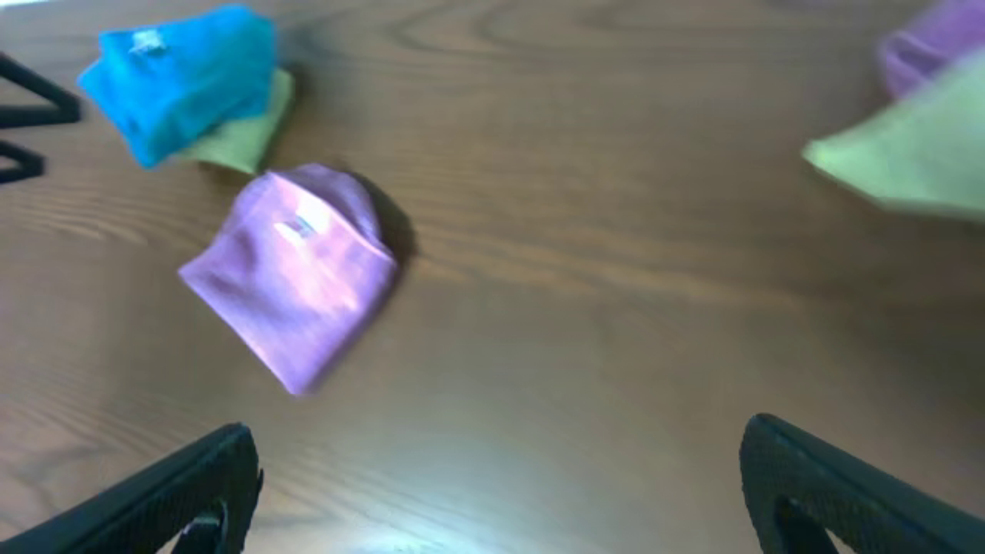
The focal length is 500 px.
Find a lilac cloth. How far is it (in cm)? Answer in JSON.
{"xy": [293, 271], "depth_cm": 38.0}
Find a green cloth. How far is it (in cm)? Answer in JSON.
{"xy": [908, 159], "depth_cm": 28.7}
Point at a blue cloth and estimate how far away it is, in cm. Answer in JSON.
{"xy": [179, 77], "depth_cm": 44.9}
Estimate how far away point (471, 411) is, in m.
0.339
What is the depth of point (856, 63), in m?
0.346
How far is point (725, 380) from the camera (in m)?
0.302
